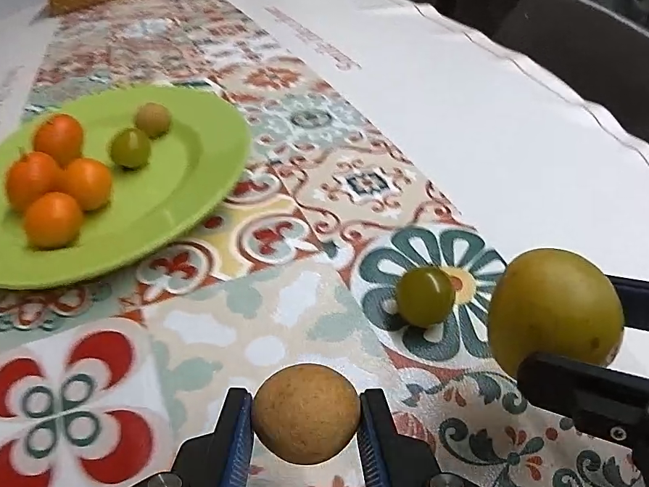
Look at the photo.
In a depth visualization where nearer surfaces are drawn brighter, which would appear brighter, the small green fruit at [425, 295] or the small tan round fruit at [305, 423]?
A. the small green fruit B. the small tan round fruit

B.

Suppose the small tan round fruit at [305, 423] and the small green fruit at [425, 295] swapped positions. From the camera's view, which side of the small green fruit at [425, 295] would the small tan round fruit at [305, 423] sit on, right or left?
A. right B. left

A.

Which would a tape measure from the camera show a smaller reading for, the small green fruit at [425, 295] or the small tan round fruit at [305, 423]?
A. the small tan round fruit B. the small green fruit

A.

